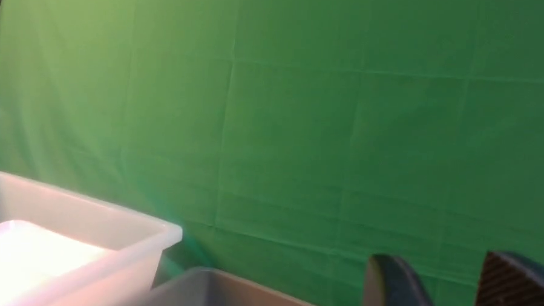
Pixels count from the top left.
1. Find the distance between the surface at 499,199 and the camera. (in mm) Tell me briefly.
656 mm from the camera.
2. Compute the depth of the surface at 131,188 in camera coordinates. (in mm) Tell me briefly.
Roughly 867 mm.
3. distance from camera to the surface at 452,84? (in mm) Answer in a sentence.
I'd say 662 mm.
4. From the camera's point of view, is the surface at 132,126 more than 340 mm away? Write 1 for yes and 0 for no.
1
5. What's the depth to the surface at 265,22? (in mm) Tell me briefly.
Somewhere near 750 mm.
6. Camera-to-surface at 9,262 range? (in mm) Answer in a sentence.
That's 783 mm.
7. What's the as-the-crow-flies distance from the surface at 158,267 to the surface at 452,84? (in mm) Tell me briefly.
About 465 mm, straight-line.
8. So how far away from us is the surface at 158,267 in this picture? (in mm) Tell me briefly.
Approximately 783 mm.
